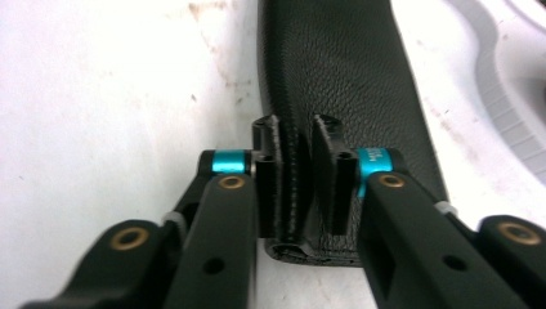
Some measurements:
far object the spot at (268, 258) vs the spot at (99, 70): The spot at (99, 70).
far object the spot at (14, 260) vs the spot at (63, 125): The spot at (63, 125).
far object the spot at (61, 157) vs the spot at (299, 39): The spot at (299, 39).
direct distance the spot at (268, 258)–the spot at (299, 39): 0.103 m.
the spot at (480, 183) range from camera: 0.157 m.
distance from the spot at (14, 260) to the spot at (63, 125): 0.053 m.
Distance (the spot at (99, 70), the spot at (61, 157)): 0.048 m.
